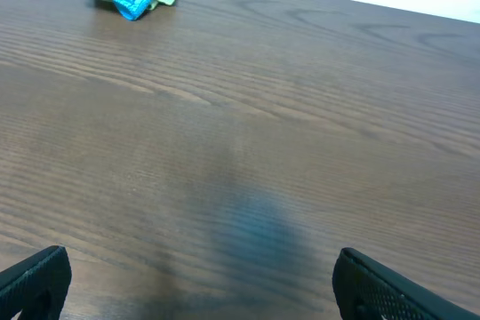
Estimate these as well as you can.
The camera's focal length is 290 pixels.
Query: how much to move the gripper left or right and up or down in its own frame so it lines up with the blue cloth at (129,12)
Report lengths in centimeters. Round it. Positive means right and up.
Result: [-9, 8]
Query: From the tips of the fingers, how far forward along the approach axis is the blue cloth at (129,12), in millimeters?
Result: 352
